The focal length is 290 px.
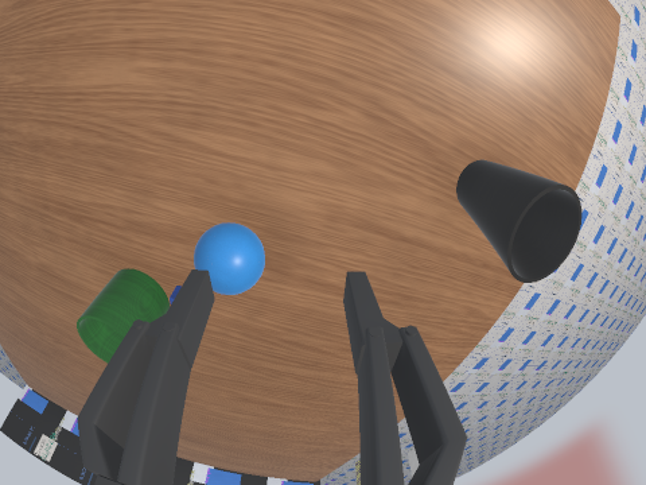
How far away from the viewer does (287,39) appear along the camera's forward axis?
0.163 metres

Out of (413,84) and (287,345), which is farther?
(287,345)

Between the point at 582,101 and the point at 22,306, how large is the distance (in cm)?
82.5

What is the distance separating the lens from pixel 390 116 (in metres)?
0.193

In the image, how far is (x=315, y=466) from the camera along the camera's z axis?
54.5 centimetres

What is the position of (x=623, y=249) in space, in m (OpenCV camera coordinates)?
(2.278, 0.054, 1.290)

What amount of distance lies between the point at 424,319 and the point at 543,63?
0.287m

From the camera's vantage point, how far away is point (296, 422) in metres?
0.406

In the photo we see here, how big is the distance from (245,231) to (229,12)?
0.543ft

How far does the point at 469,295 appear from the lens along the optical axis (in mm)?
282

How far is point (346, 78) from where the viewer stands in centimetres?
17.9

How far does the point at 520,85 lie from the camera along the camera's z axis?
0.177m

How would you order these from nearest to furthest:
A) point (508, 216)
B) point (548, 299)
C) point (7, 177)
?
point (508, 216), point (7, 177), point (548, 299)

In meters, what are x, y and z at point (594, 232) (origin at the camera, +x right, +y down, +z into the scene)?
(1.683, -0.061, 1.199)

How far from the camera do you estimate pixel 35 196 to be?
19.9cm

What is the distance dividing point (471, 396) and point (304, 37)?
101.95 inches

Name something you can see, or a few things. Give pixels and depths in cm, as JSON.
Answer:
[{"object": "mug", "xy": [120, 310], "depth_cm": 20.3}, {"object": "ball", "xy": [230, 257], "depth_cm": 18.7}, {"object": "cup", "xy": [505, 209], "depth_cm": 14.7}]

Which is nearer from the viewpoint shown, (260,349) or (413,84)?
(413,84)
